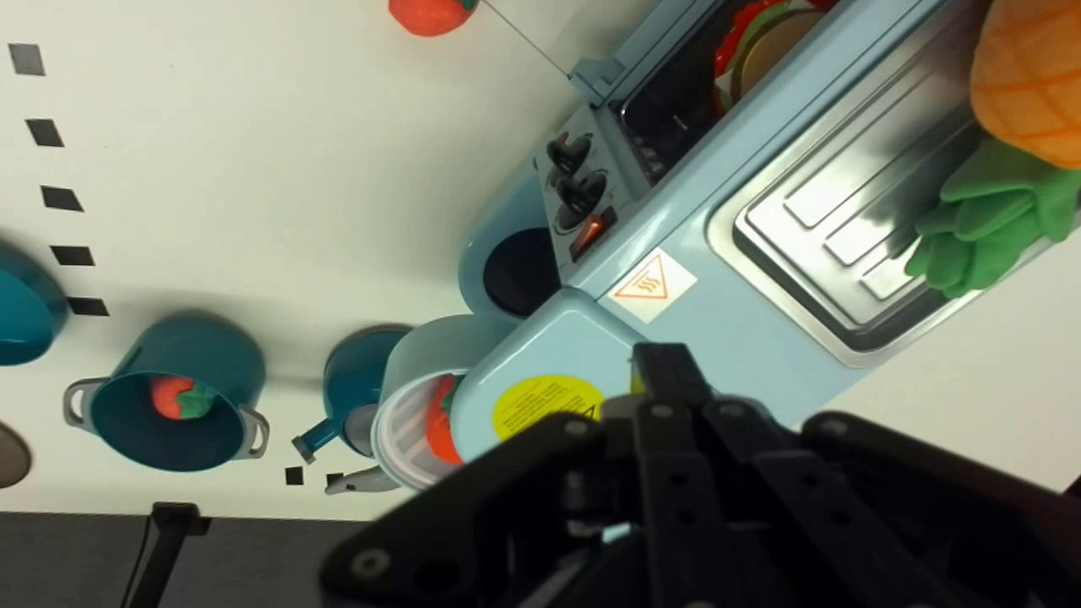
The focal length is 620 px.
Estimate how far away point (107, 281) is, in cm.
51.3
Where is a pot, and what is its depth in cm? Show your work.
Location: (203, 349)
Opposite edges: (166, 470), (181, 311)
Size in pixels = √((181 - 166)² + (470 - 311)²) = 160 px
Physical size ≈ 13.6 cm
Depth = focal length · physical size / size in pixels = 620 · 13.6 / 160 = 52.7 cm
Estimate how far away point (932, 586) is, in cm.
7.4
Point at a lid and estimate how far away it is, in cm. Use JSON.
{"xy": [582, 337], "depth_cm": 31.1}
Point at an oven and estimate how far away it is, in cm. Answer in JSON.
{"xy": [744, 347], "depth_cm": 33.3}
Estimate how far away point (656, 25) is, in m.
0.39
